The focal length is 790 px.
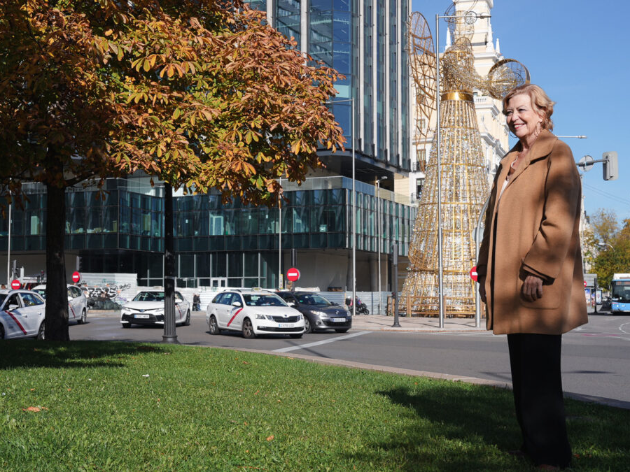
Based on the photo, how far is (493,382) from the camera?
9770 millimetres

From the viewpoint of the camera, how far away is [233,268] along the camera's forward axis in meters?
60.4

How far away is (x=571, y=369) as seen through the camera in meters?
13.8

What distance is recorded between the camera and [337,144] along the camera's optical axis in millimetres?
12925

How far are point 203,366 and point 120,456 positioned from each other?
6311mm

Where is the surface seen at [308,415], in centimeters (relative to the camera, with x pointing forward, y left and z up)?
(648, 5, -146)

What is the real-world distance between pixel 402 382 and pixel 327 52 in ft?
160

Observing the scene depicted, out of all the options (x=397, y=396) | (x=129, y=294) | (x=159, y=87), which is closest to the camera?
(x=397, y=396)

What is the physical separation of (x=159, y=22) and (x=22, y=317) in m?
10.9

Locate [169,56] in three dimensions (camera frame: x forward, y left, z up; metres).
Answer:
(11.00, 2.01, 2.47)

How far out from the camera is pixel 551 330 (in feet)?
14.7

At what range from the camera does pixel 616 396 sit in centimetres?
983

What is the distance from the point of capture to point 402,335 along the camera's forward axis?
86.9ft

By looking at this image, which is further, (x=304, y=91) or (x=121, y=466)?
(x=304, y=91)

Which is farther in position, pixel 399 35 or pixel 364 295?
pixel 399 35

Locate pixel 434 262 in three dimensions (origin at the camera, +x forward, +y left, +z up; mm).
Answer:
(37619, -5689, -1268)

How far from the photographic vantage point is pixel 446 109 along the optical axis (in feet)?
125

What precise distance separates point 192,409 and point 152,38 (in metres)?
6.41

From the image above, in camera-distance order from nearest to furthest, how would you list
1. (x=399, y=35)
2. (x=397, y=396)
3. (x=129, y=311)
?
(x=397, y=396)
(x=129, y=311)
(x=399, y=35)

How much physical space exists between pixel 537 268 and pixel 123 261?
5984cm

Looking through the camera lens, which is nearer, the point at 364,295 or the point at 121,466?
the point at 121,466

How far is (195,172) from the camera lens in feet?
38.5

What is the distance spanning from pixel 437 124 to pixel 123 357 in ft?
78.2
